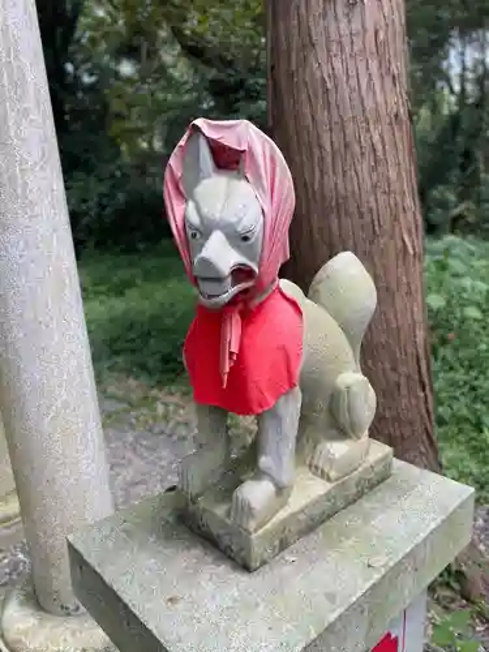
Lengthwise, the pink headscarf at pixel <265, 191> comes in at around 0.31 metres.
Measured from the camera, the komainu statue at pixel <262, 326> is 1.28 metres away.
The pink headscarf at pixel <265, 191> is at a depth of 1.20 metres.
